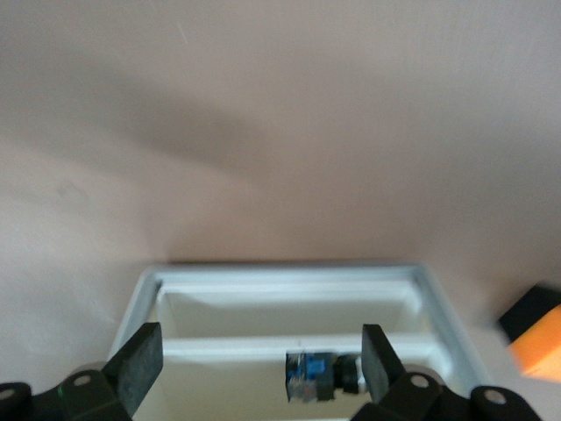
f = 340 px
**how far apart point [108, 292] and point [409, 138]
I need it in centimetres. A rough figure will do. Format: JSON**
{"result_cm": 35}

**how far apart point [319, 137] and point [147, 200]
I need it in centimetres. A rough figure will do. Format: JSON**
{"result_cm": 16}

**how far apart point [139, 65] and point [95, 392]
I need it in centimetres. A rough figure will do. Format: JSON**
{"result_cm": 21}

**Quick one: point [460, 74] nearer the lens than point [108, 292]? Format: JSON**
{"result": true}

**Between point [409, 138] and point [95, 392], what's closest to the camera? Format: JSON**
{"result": "point [95, 392]"}

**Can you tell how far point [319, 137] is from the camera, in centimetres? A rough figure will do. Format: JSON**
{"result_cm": 27}

